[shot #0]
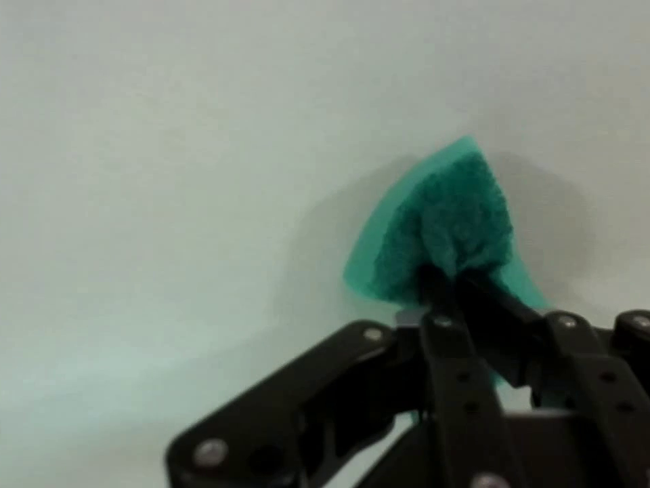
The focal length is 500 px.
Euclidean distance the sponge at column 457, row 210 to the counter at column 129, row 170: 0.110 m.
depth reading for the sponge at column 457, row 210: 0.162 m.
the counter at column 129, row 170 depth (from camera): 0.172 m.
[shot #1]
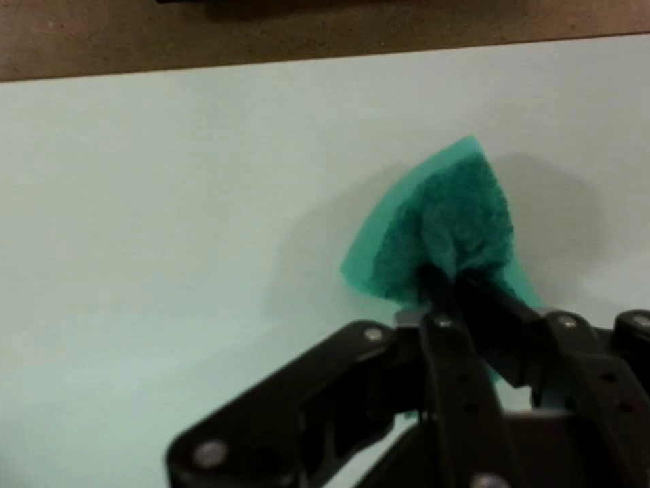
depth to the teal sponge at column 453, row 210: 0.162 m.
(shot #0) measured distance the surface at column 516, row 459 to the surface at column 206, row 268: 0.129 m.
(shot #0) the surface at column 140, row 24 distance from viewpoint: 0.164 m.
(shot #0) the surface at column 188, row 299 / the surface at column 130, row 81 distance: 0.075 m.
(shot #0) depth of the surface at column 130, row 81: 0.167 m.
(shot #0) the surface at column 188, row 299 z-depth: 0.180 m.
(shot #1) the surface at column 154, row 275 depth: 0.184 m.
